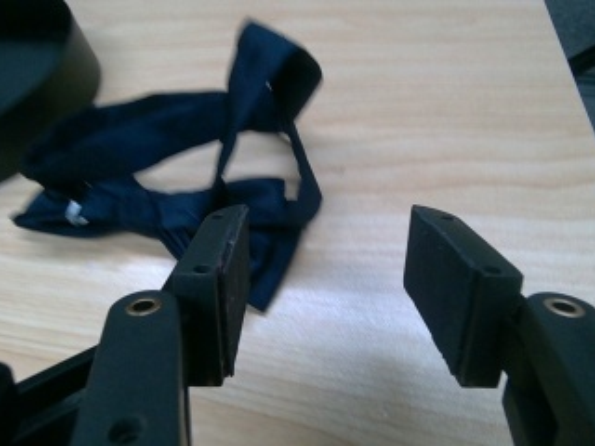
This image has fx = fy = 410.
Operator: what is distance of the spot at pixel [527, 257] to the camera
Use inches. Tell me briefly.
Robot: 5.9 inches or so.
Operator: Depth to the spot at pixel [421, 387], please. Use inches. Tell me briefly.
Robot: Approximately 5.0 inches.
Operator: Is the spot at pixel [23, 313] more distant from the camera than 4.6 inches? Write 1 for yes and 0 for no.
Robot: 1
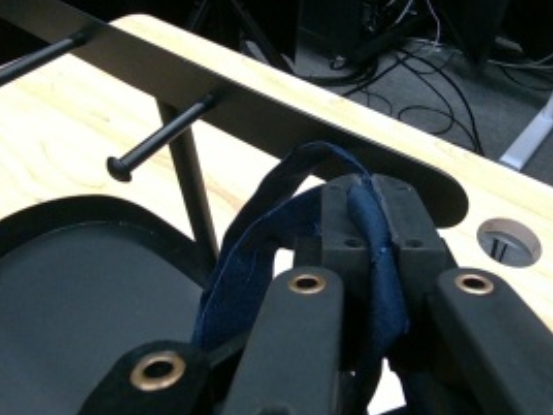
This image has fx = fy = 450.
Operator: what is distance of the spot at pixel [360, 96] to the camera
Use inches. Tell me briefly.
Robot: 60.4 inches or so.
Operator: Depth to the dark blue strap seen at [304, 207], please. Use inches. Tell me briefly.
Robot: Approximately 4.1 inches.
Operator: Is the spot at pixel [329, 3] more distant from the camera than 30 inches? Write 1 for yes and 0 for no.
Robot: 1
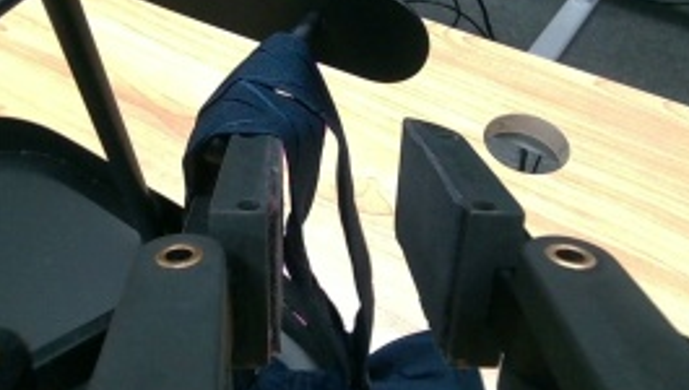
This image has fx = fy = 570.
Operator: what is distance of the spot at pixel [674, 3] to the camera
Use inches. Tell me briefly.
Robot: 60.0 inches or so.
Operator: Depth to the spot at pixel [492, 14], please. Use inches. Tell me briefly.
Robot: Approximately 57.9 inches.
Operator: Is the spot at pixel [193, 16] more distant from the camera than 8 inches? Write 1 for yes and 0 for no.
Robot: 0
